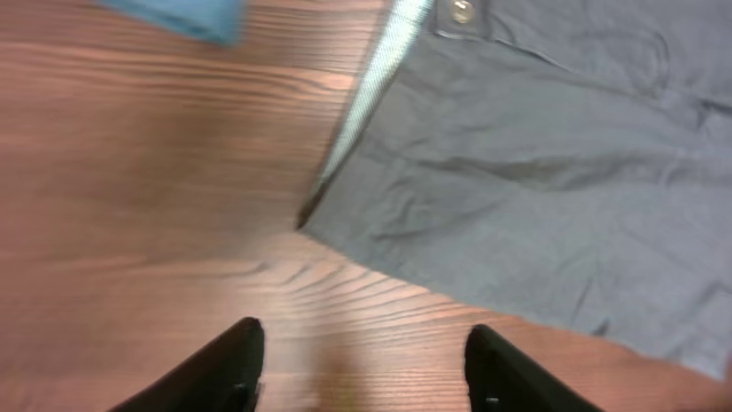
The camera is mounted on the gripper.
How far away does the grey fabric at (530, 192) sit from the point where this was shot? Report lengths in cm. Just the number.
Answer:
33.4
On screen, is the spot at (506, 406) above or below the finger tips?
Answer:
below
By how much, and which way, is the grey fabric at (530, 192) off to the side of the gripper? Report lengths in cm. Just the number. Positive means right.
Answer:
14.7
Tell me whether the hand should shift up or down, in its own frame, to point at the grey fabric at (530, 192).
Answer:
down
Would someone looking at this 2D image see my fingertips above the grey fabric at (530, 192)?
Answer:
no
